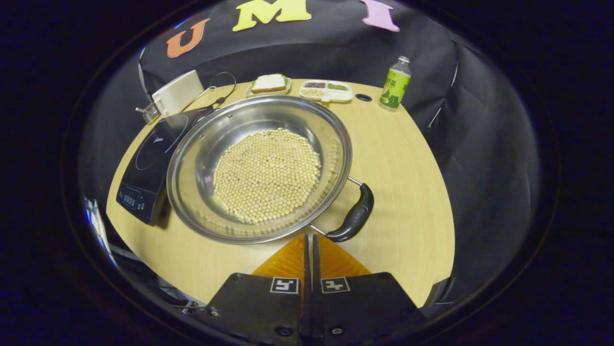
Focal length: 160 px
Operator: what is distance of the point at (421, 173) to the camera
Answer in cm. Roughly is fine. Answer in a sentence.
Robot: The point at (421, 173) appears at a camera distance of 25 centimeters.
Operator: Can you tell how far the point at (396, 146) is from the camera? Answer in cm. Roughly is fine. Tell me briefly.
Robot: The point at (396, 146) is at a depth of 29 centimeters.
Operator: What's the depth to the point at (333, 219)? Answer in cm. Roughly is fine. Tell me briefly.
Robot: The point at (333, 219) is at a depth of 21 centimeters.
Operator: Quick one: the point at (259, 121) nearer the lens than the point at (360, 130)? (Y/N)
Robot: Y.
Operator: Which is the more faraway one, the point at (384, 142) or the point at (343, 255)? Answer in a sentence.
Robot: For the point at (384, 142) versus the point at (343, 255), the deeper object is the point at (384, 142).
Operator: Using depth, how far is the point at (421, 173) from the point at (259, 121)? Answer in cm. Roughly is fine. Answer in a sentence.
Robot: distance from the point at (421, 173) to the point at (259, 121) is roughly 33 centimeters
